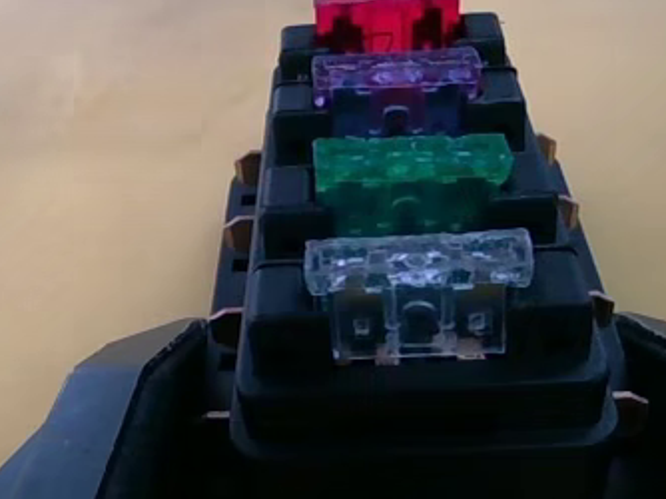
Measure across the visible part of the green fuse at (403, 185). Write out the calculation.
True span ≈ 2.2 cm
Edge pixels: (316, 188), (505, 182)
Apparent span = √((505 − 316)² + (188 − 182)²) = 189 px
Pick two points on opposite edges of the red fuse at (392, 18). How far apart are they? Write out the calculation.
True span ≈ 2.3 cm
Edge pixels: (315, 26), (460, 12)
Apparent span = √((460 − 315)² + (26 − 12)²) = 146 px
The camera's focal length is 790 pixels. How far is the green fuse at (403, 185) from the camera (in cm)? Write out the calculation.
Depth = focal length × true span / apparent span = 790 × 2.2 / 189 = 9.2 cm
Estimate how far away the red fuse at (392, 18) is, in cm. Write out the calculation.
Depth = focal length × true span / apparent span = 790 × 2.3 / 146 = 12.4 cm
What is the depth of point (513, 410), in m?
0.078
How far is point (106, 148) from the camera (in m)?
0.159
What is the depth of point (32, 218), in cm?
14.5
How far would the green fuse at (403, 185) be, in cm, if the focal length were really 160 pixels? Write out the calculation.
Depth = focal length × true span / apparent span = 160 × 2.2 / 189 = 1.9 cm
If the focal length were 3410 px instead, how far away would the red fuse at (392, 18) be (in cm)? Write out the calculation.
Depth = focal length × true span / apparent span = 3410 × 2.3 / 146 = 53.7 cm
